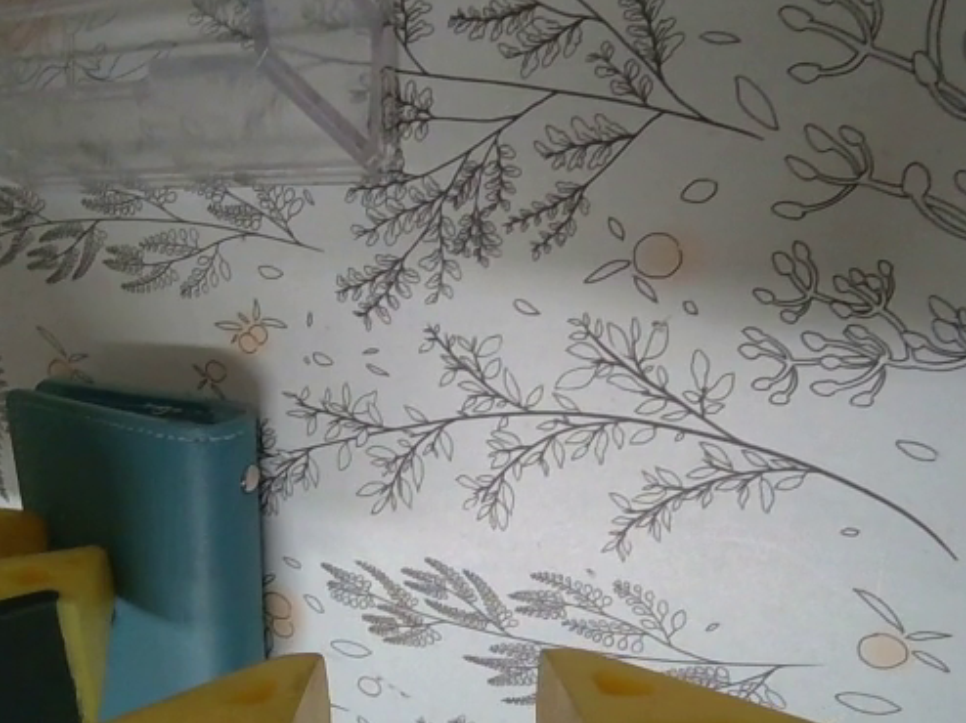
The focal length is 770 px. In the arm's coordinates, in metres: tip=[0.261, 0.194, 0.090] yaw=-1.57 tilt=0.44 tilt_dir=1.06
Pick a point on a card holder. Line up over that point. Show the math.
Card holder: at (141, 473)
Spot straight below the gripper: (569, 482)
Offset right in the image ≈ -0.094 m
Offset up in the image ≈ 0.000 m
Image right, in the arm's axes = (cos(yaw), sin(yaw)) = (cos(-1.57), sin(-1.57)) = (0.001, -1.000)
Image up, in the arm's axes = (-sin(yaw), cos(yaw)) = (1.000, 0.001)
Move = offset right · image right + offset up · image up = -0.094 · (0.001, -1.000) + 0.000 · (1.000, 0.001) = (0.000, 0.094) m
Goal = tip + move = (0.261, 0.194) + (0.000, 0.094) = (0.261, 0.288) m
Length of the move = √(0.000² + 0.094²) = 0.094 m
Already lined up (within 0.02 m)? 0.094 ≥ 0.02, so no
